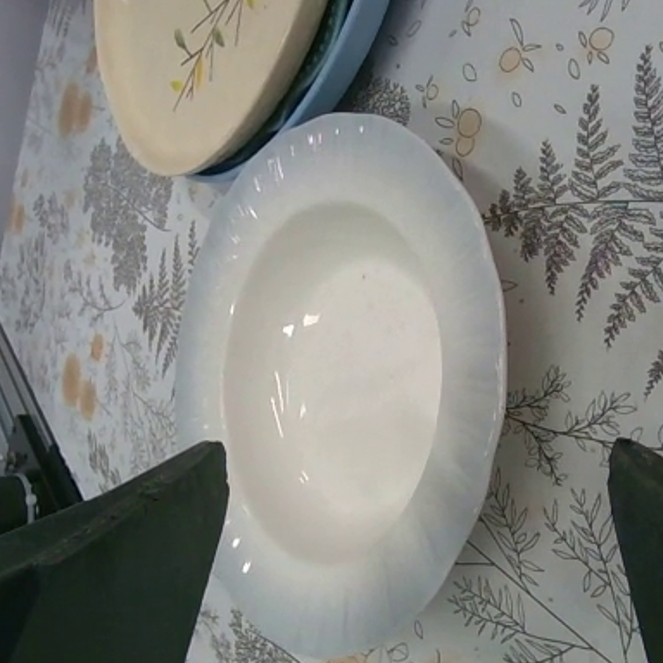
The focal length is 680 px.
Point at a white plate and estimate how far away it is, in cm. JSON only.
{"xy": [344, 346], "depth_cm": 26.9}
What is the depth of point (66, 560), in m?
0.08
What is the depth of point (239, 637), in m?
0.32
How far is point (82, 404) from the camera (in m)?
0.49
